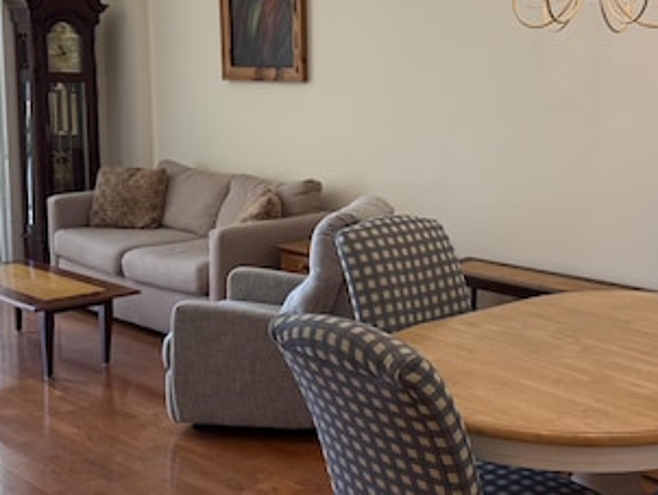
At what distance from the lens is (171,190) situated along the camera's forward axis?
19.4 ft

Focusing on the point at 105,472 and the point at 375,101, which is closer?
the point at 105,472

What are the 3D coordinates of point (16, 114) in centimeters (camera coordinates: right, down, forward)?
(-194, -84, 636)

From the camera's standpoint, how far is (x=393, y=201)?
16.4 ft

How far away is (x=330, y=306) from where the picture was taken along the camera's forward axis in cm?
343

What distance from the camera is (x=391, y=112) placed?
492cm

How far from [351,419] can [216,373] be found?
1.87 metres

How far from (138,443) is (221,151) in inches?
103

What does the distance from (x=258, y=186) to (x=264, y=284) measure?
1.55 m

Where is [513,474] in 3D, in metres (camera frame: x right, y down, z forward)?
(0.43, 0.53, 2.24)

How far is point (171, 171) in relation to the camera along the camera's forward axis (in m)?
6.04

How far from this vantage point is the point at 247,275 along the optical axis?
159 inches

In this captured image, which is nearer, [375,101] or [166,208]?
[375,101]

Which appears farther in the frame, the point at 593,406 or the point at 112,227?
the point at 112,227

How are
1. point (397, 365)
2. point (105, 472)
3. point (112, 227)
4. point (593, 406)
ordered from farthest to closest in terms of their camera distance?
point (112, 227), point (105, 472), point (593, 406), point (397, 365)

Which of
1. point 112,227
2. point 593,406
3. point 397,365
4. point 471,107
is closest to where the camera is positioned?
point 397,365

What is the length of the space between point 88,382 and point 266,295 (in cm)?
103

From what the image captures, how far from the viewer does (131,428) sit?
3937 millimetres

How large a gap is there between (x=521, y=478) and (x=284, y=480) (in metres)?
1.37

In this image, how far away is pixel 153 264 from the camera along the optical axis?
5032 mm

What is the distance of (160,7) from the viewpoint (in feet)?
20.6

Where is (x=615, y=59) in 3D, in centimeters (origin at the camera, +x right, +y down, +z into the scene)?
(118, -77, 386)

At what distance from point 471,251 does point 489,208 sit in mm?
249
